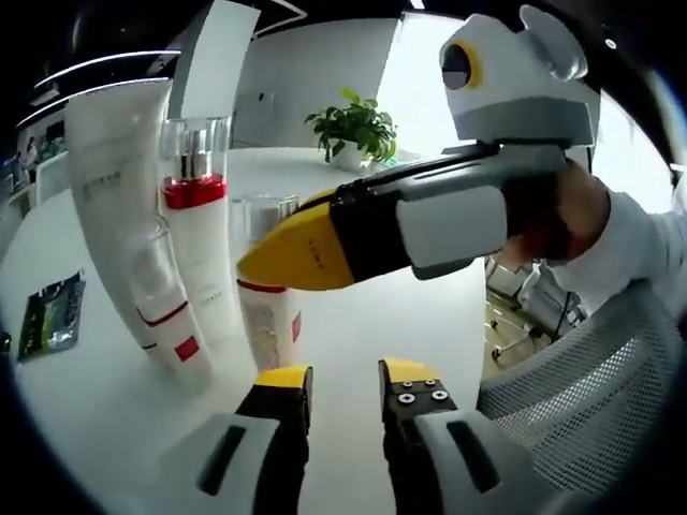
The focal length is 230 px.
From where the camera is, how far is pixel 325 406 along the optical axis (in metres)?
0.137

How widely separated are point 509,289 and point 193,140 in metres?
2.319

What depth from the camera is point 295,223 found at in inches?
2.79

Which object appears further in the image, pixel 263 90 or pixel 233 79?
pixel 263 90

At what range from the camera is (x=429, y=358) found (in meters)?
0.192

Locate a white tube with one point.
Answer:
(129, 204)

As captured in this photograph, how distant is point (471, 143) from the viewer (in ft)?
0.327

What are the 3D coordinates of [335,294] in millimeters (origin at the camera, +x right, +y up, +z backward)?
(-13, -40, -245)

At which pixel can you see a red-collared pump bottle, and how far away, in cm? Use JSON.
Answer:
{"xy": [200, 225], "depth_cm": 10.2}

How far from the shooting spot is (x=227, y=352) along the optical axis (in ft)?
0.498

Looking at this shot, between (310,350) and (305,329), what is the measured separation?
0.90 inches

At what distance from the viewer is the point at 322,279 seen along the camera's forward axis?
0.244ft

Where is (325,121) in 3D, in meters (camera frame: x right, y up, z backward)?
(-0.089, 0.555, -0.804)

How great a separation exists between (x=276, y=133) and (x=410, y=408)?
3269 mm

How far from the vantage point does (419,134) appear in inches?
78.61

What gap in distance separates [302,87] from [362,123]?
228.0 centimetres

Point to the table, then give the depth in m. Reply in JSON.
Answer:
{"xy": [355, 333], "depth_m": 0.205}

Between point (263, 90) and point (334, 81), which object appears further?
point (263, 90)

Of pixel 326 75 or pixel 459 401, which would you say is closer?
pixel 459 401

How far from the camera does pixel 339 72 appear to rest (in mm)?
1992
